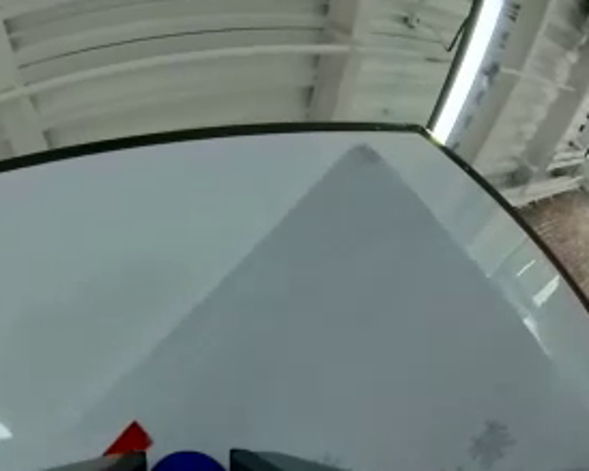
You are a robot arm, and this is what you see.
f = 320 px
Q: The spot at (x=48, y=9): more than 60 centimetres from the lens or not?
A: Yes
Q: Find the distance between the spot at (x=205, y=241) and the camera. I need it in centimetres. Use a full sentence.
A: Looking through the camera, the spot at (x=205, y=241) is about 21.2 centimetres away.
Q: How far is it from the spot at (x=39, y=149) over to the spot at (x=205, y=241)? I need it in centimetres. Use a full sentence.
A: Measured point to point, the spot at (x=39, y=149) and the spot at (x=205, y=241) are 138.3 centimetres apart.
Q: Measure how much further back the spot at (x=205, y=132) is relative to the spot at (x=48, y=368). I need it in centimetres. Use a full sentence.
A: The extra depth of the spot at (x=205, y=132) over the spot at (x=48, y=368) is 20.5 centimetres.
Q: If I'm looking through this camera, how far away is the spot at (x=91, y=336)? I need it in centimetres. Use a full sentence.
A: From where the picture was taken, the spot at (x=91, y=336) is about 13.9 centimetres away.
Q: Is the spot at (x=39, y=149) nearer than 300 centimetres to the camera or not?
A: Yes
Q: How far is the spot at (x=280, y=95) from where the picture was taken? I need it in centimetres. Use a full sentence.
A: From where the picture was taken, the spot at (x=280, y=95) is about 175.6 centimetres away.
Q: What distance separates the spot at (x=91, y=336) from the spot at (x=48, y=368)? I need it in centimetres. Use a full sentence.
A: The distance from the spot at (x=91, y=336) to the spot at (x=48, y=368) is 2.9 centimetres.
